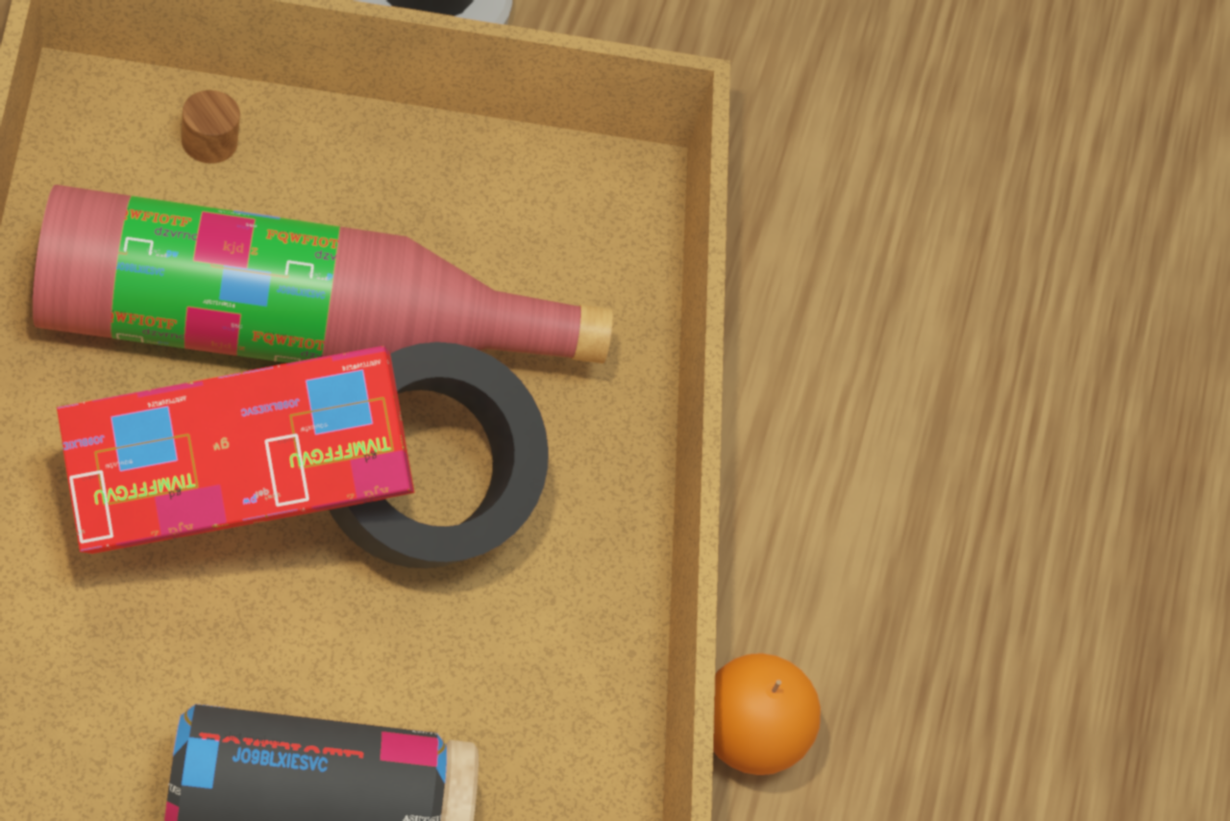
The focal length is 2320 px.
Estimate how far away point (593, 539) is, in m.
1.239
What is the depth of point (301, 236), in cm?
121.4
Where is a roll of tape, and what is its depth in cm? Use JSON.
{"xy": [509, 454], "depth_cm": 119.4}
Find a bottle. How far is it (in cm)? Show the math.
Pixel: (275, 286)
Opposite edges: (38, 254), (610, 336)
Size in the image = √((610 - 38)² + (336 - 254)²) = 578 px
Physical size ≈ 30.1 cm
Distance from the camera = focal length × physical size / size in the image = 2320 × 30.1 / 578 = 120.8 cm
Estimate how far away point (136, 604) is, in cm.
117.1
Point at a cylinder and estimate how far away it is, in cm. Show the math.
Pixel: (209, 126)
Opposite edges: (208, 163), (212, 91)
Size in the image = √((212 - 208)² + (163 - 91)²) = 72 px
Physical size ≈ 4.1 cm
Distance from the camera = focal length × physical size / size in the image = 2320 × 4.1 / 72 = 132.1 cm
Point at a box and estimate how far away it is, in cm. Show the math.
Pixel: (234, 450)
Opposite edges: (69, 481), (401, 419)
Size in the image = √((401 - 69)² + (481 - 419)²) = 338 px
Physical size ≈ 16.4 cm
Distance from the camera = focal length × physical size / size in the image = 2320 × 16.4 / 338 = 112.6 cm
